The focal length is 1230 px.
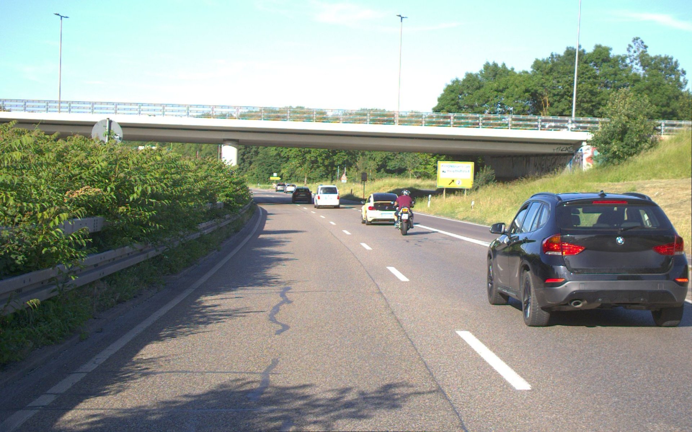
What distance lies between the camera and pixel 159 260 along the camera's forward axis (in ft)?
61.7

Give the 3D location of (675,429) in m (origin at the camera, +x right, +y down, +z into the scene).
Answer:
(2.18, 1.42, 8.12)

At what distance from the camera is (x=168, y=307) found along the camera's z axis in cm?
1626

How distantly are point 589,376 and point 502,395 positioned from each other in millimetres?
1330

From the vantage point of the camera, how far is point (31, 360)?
10226 mm

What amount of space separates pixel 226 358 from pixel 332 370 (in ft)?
4.23

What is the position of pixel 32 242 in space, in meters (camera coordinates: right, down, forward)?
(-2.68, 0.26, 10.61)

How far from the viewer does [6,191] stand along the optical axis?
1167cm

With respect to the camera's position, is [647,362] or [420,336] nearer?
[647,362]

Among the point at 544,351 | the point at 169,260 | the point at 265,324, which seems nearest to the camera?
the point at 544,351

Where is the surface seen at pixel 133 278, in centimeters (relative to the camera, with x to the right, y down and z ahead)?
(-290, 92, 1702)

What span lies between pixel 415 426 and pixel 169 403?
1.88 m

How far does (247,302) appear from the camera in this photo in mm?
17138

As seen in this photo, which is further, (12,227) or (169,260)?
(169,260)

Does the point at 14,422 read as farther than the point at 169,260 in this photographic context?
No

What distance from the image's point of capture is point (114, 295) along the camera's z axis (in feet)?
49.8

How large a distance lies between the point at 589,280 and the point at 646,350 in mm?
882

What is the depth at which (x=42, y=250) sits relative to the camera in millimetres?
10687

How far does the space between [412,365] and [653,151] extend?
2727 inches

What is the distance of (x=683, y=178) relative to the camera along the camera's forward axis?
61.5 metres

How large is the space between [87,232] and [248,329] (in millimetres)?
2408

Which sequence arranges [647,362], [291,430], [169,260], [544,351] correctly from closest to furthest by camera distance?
[291,430], [647,362], [544,351], [169,260]

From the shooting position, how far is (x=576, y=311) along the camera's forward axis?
502 inches
